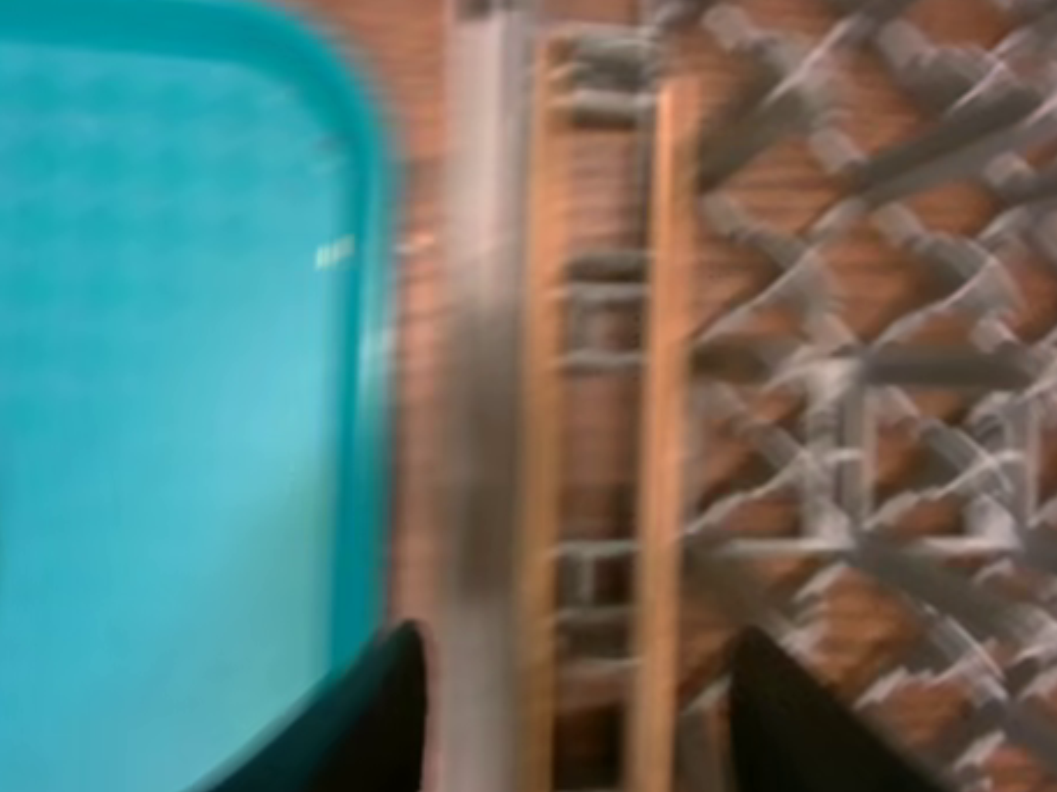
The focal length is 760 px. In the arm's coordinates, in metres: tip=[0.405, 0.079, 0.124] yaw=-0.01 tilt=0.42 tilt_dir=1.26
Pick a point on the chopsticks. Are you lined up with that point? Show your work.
Chopsticks: pixel (657, 323)
Going straight down, the gripper lands at: (521, 498)
Offset right in the image ≈ 0.036 m
Offset up in the image ≈ 0.050 m
Image right, in the arm's axes = (cos(yaw), sin(yaw)) = (cos(-0.01), sin(-0.01)) = (1.000, -0.010)
Image up, in the arm's axes = (-sin(yaw), cos(yaw)) = (0.010, 1.000)
Move = offset right × image right + offset up × image up = 0.036 × (1.000, -0.010) + 0.050 × (0.010, 1.000) = (0.036, 0.050) m
Goal = tip + move = (0.405, 0.079) + (0.036, 0.050) = (0.441, 0.129) m
Length of the move = √(0.036² + 0.050²) = 0.062 m
Lined up (within 0.02 m)? 0.062 ≥ 0.02, so no
